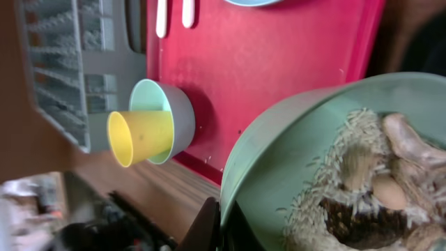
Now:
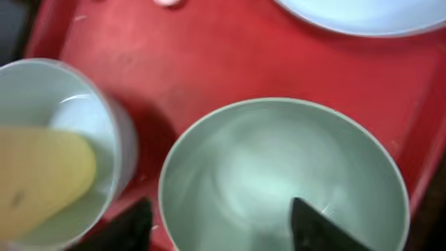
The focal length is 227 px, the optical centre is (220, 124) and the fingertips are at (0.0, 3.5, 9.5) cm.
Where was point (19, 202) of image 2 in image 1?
[142, 139]
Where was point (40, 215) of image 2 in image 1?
[152, 148]
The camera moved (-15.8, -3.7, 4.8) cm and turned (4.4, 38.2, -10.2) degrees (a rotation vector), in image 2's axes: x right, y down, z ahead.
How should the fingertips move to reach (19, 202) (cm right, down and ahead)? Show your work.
Same point in image 1: (142, 139)
Lens distortion: small
Corrected for the turn = (142, 139) rotated by (-4.4, -38.2, 10.2) degrees = (-139, 130)
Disparity in x = -139 − 19 = -158 px
Pixels from centre = -139 − 220 = -359 px
Depth = (focal length × move right − pixels from centre × move ahead) / disparity = (227 × (-15.8) − (-359) × 4.8) / (-158) = (-3586.6 − (-1723.2)) / (-158) = -1863.4 / (-158) = 11.8 cm
Right of the camera ≈ -10.6 cm
Down from the camera ≈ 4.1 cm
From the fingertips = (right, down, depth) − fingertips = (-10.6, 4.1, 11.8) − (0.0, 3.5, 9.5) = (-10.6, 0.6, 2.3) cm
Between the fingers? no
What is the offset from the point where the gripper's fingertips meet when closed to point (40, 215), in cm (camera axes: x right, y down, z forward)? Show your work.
Same point in image 1: (152, 148)
Lens distortion: small
Corrected for the turn = (152, 148) rotated by (-4.4, -38.2, 10.2) degrees = (-115, 148)
Disparity in x = -115 − 40 = -155 px
Pixels from centre = -115 − 220 = -335 px
Depth = (focal length × move right − pixels from centre × move ahead) / disparity = (227 × (-15.8) − (-335) × 4.8) / (-155) = (-3586.6 − (-1608)) / (-155) = -1978.6 / (-155) = 12.8 cm
Right of the camera ≈ -10.4 cm
Down from the camera ≈ 5.2 cm
From the fingertips = (right, down, depth) − fingertips = (-10.4, 5.2, 12.8) − (0.0, 3.5, 9.5) = (-10.4, 1.7, 3.3) cm
Between the fingers? no
